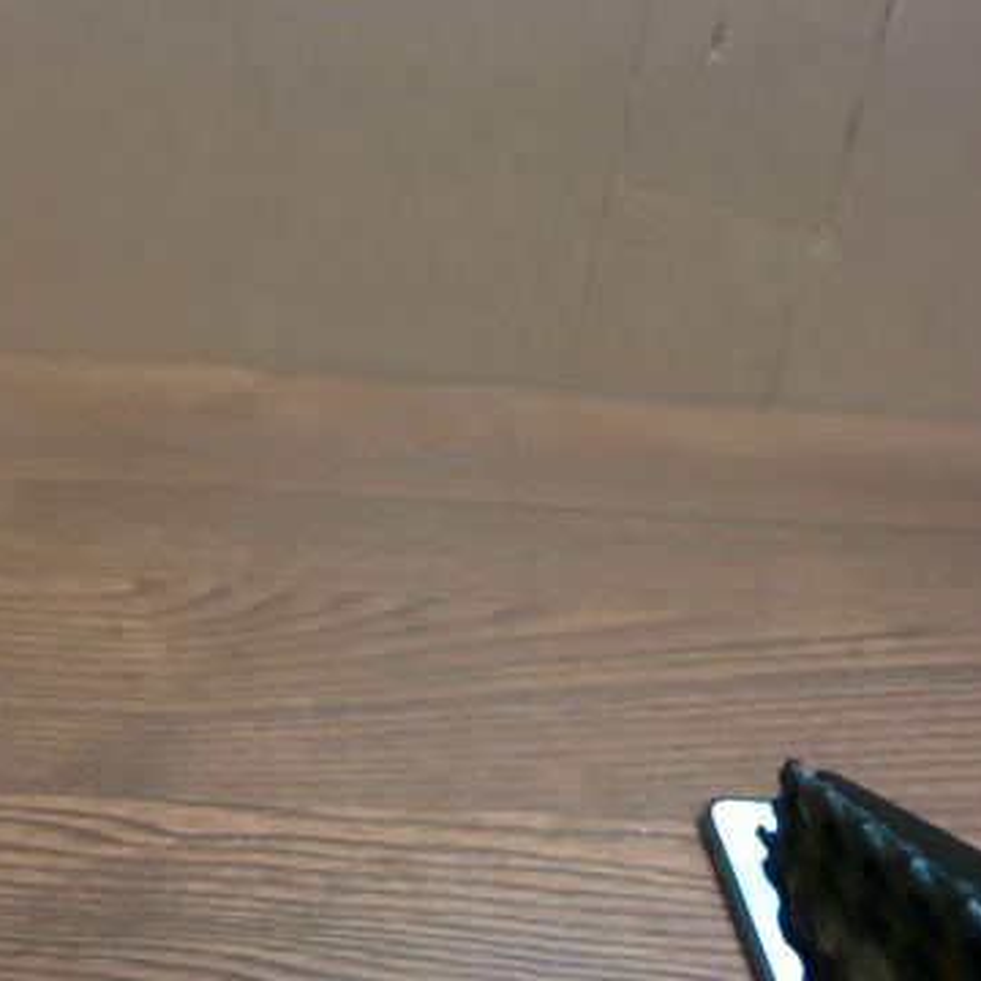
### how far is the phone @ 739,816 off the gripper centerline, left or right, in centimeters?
right 12.9 cm

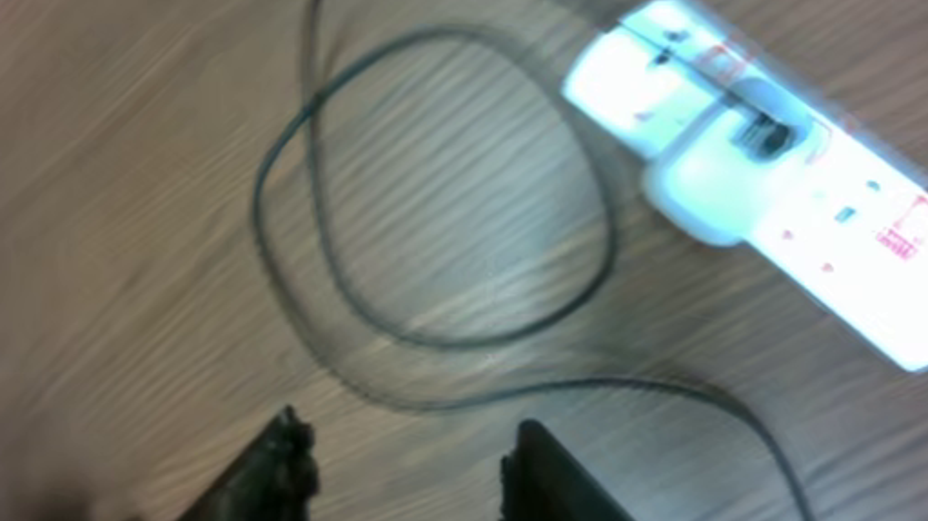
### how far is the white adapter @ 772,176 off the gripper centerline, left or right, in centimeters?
right 14.8 cm

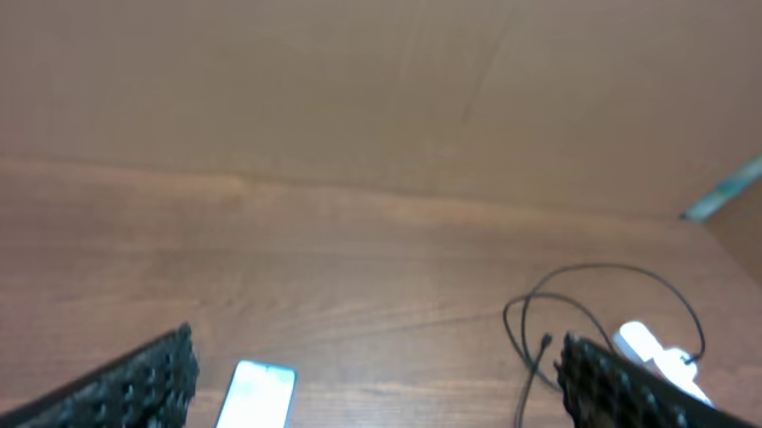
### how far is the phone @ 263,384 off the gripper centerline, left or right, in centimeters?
left 14.3 cm

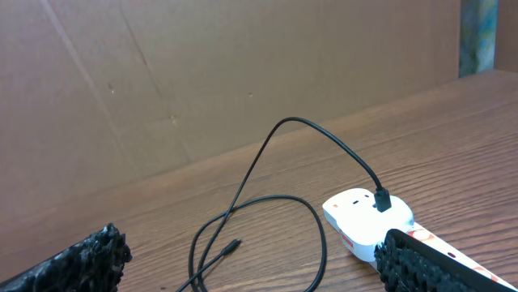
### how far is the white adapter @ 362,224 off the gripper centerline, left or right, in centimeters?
right 10.5 cm

